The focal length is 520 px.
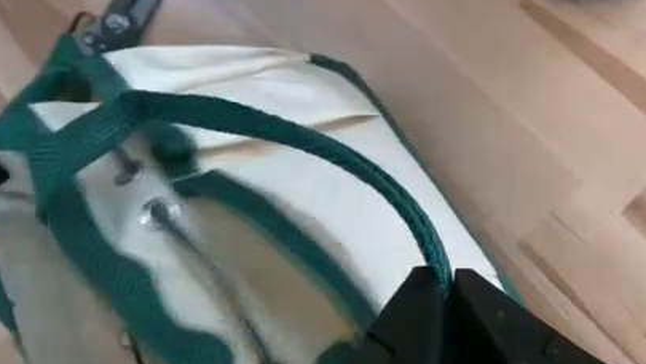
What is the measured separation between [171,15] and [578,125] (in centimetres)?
26.2

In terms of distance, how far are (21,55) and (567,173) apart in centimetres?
37.6

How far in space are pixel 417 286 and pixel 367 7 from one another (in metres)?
0.243

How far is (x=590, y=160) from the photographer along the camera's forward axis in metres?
0.243

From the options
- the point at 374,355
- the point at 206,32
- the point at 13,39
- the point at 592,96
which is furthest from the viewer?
the point at 13,39

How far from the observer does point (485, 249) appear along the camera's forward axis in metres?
0.257

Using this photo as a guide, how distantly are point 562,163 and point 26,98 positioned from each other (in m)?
0.335

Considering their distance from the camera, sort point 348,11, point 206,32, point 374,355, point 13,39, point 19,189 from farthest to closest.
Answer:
point 13,39 → point 206,32 → point 348,11 → point 19,189 → point 374,355

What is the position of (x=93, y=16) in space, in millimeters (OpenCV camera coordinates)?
(-152, -111, 377)

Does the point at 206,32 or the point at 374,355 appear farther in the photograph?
the point at 206,32

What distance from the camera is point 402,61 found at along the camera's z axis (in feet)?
0.950

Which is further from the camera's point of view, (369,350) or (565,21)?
(565,21)

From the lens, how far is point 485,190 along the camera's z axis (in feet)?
0.860

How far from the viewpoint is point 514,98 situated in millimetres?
262

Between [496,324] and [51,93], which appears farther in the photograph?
[51,93]

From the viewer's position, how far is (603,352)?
0.229 metres

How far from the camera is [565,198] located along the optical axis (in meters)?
0.246

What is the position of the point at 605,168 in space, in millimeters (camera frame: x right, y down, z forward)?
(140, -7, 240)

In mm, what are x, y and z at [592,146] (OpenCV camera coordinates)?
(135, -18, 244)

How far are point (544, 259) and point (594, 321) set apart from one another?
0.038m

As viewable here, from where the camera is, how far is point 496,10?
27.2 cm

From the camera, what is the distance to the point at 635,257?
0.752ft

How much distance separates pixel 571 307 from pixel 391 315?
0.649 feet
